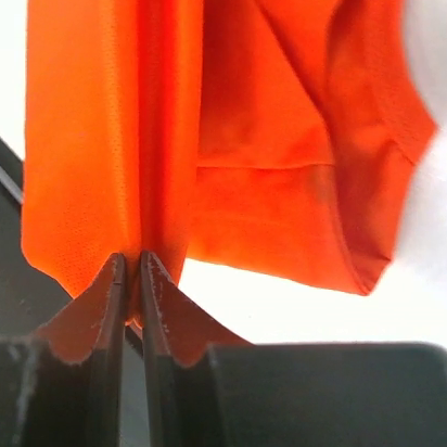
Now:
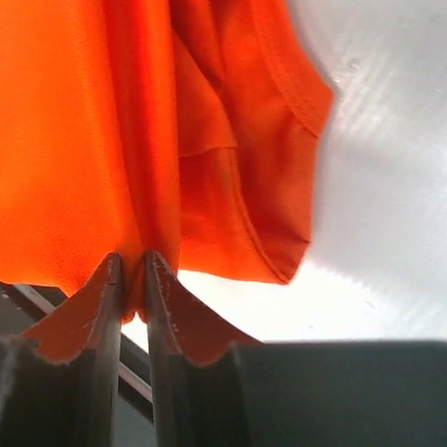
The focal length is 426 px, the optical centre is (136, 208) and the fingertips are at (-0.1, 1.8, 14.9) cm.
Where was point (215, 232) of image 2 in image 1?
[301, 240]
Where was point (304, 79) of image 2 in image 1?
[409, 112]
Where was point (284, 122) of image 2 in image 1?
[385, 148]
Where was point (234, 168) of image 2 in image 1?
[332, 183]
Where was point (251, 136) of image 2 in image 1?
[350, 157]
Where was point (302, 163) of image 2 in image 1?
[396, 186]
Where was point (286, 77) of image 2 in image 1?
[393, 108]
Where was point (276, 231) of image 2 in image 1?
[362, 245]
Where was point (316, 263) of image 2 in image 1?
[397, 278]
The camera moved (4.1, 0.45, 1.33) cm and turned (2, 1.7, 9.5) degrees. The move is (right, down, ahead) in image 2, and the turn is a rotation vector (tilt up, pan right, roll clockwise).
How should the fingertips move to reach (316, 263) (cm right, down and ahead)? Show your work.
Same point in image 1: (397, 278)
Lens distortion: small
Without the rotation = (397, 278) rotated by (-2, -1.7, -9.5) degrees = (390, 249)
Parallax in x = 390 - 316 = 74 px
Pixels from centre = 390 - 136 = 254 px
Depth = (focal length * move right - pixels from centre * move ahead) / parallax = (426 * 4.1 - 254 * 1.33) / 74 = (1746.6 - 337.82) / 74 = 1408.78 / 74 = 19.0 cm
Right of the camera = (x - centre x) * depth / focal length = (316 - 136) * 19.0 / 426 = 8.0 cm
Down from the camera = (y - centre y) * depth / focal length = (263 - 208) * 19.0 / 426 = 2.5 cm
Offset = (right, down, depth) - fingertips = (8.0, 2.5, 19.0) - (-0.1, 1.8, 14.9) = (8.1, 0.7, 4.1) cm
Between the fingers? no
